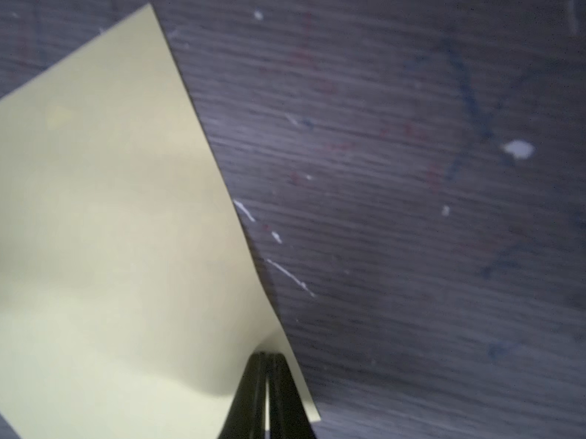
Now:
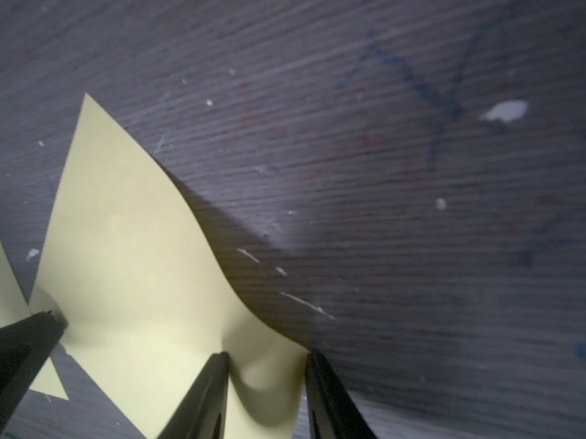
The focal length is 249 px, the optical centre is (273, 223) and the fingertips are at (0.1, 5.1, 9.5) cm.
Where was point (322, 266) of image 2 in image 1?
[321, 242]
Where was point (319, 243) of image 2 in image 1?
[326, 218]
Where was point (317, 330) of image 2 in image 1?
[293, 305]
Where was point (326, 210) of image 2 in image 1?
[346, 187]
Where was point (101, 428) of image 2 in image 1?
out of view
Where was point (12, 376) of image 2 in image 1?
out of view
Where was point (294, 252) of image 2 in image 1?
[298, 220]
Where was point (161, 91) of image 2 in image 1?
out of view
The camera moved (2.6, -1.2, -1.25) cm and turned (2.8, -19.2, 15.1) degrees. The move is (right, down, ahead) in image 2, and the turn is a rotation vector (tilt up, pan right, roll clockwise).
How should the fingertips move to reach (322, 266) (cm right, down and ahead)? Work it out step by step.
Match in image 1: (321, 242)
Lens distortion: small
Without the rotation = (321, 242) rotated by (-2.8, 19.2, -15.1) degrees = (423, 231)
Disparity in x = 423 - 322 = 101 px
Pixels from centre = 423 - 273 = 150 px
Depth = (focal length · move right - pixels from centre · move ahead) / disparity = (249 · 2.6 - 150 · (-1.25)) / 101 = (647.4 - (-187.5)) / 101 = 834.9 / 101 = 8.3 cm
Right of the camera = (x - centre x) · depth / focal length = (322 - 273) · 8.3 / 249 = 1.6 cm
Down from the camera = (y - centre y) · depth / focal length = (266 - 223) · 8.3 / 249 = 1.4 cm
Offset = (right, down, depth) - fingertips = (1.6, 1.4, 8.3) - (0.1, 5.1, 9.5) = (1.5, -3.7, -1.2) cm
If I closed now, would that point be between the fingertips? no
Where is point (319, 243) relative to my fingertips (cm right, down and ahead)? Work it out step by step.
Match in image 1: (326, 218)
Lens distortion: small
Without the rotation = (326, 218) rotated by (-2.8, 19.2, -15.1) degrees = (421, 203)
Disparity in x = 421 - 319 = 102 px
Pixels from centre = 421 - 273 = 148 px
Depth = (focal length · move right - pixels from centre · move ahead) / disparity = (249 · 2.6 - 148 · (-1.25)) / 102 = (647.4 - (-185)) / 102 = 832.4 / 102 = 8.2 cm
Right of the camera = (x - centre x) · depth / focal length = (319 - 273) · 8.2 / 249 = 1.5 cm
Down from the camera = (y - centre y) · depth / focal length = (243 - 223) · 8.2 / 249 = 0.7 cm
Offset = (right, down, depth) - fingertips = (1.5, 0.7, 8.2) - (0.1, 5.1, 9.5) = (1.4, -4.4, -1.3) cm
If I closed now, would that point be between the fingertips? no
